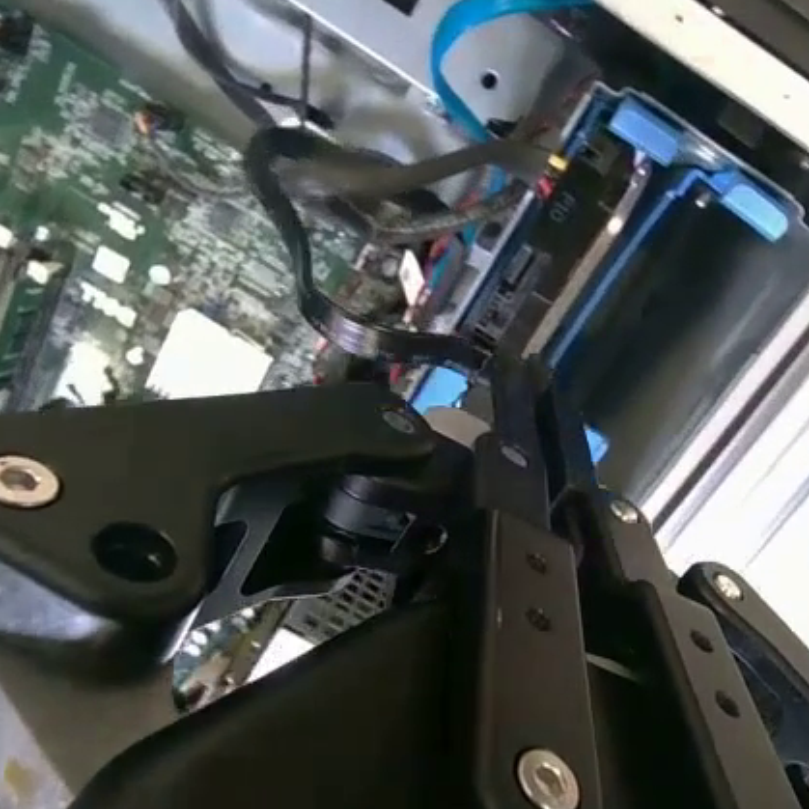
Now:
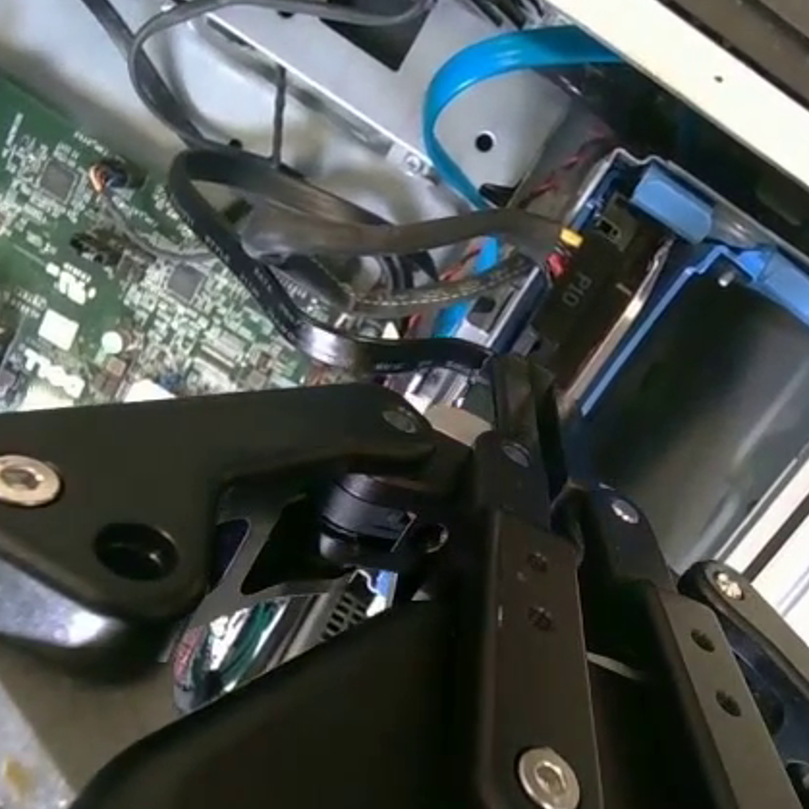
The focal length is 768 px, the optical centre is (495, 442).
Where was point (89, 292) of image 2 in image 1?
[138, 229]
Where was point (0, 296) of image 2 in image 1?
[59, 234]
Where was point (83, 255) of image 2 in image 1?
[132, 194]
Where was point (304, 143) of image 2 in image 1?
[328, 86]
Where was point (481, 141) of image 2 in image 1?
[487, 80]
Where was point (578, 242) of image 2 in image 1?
[564, 166]
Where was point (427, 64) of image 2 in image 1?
[435, 9]
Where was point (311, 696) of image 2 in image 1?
on the gripper
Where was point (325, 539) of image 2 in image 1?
on the gripper
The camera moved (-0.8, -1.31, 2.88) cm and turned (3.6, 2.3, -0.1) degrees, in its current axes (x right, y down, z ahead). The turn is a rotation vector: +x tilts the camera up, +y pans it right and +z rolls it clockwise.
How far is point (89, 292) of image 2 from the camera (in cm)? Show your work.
In image 1: (138, 229)
Lens distortion: small
With the camera's turn undone = (138, 229) rotated by (-3.6, -2.3, 0.1) degrees = (106, 276)
Shift in x = 106 - 89 = 17 px
Pixels from centre = 106 - 495 = -389 px
Depth = (focal length * move right - pixels from centre * move ahead) / shift = (768 * (-0.8) - (-389) * 2.88) / 17 = (-614.4 - (-1120.32)) / 17 = 505.92 / 17 = 29.8 cm
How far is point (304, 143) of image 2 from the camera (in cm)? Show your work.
In image 1: (328, 86)
Lens distortion: small
With the camera's turn undone = (328, 86) rotated by (-3.6, -2.3, 0.1) degrees = (301, 140)
Shift in x = 301 - 304 = -3 px, too small to triangulate
Depth ≈ 29.2 cm
